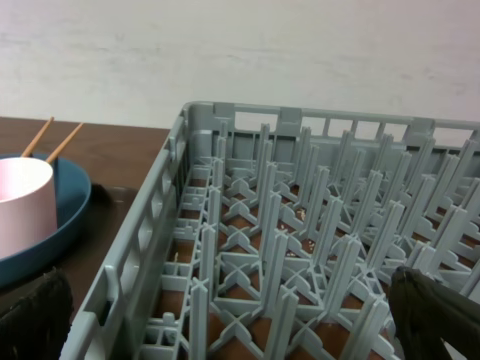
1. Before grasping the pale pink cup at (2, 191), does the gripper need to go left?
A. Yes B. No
A.
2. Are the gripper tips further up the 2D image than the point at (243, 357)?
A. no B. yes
B.
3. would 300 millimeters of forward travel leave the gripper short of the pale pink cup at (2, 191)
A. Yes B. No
B.
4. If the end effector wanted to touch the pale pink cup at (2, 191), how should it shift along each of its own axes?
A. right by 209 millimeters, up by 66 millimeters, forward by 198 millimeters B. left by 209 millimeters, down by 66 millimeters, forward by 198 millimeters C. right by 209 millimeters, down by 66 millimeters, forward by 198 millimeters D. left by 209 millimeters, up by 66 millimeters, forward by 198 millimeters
B.
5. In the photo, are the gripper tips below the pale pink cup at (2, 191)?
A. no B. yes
B.
